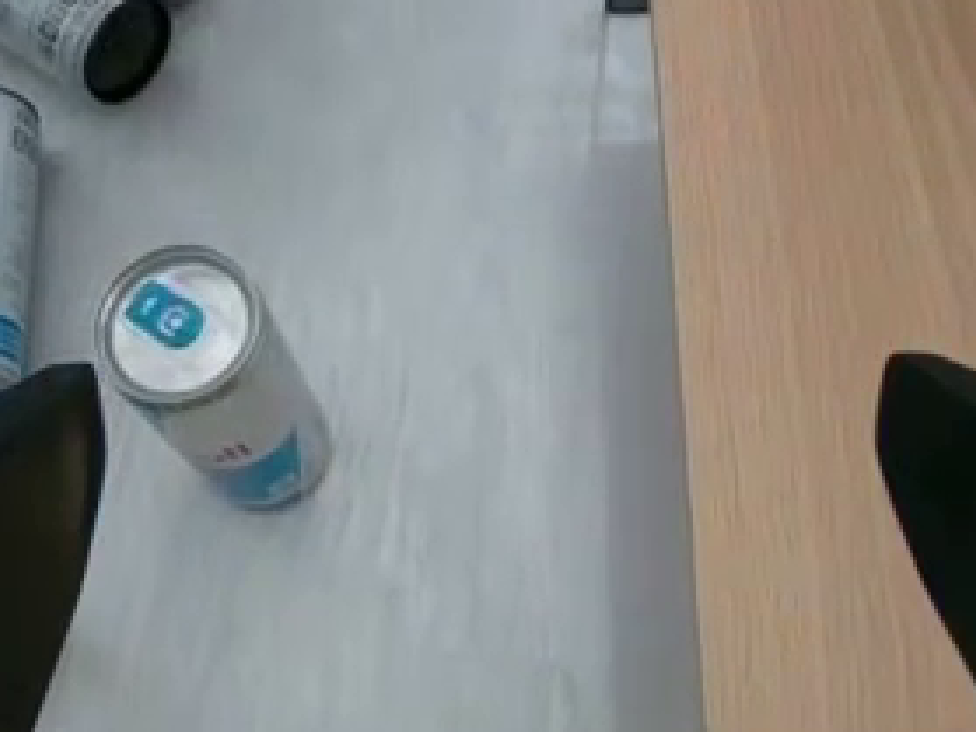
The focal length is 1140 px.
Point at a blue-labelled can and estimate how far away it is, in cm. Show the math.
Pixel: (194, 355)
Edges: (160, 434), (275, 326)
Size in the image = √((275 - 160)² + (434 - 326)²) = 158 px
Physical size ≈ 4.8 cm
Depth = focal length × physical size / size in the image = 1140 × 4.8 / 158 = 34.6 cm
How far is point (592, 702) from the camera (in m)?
0.404
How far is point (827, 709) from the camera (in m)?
0.262
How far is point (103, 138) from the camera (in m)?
0.536
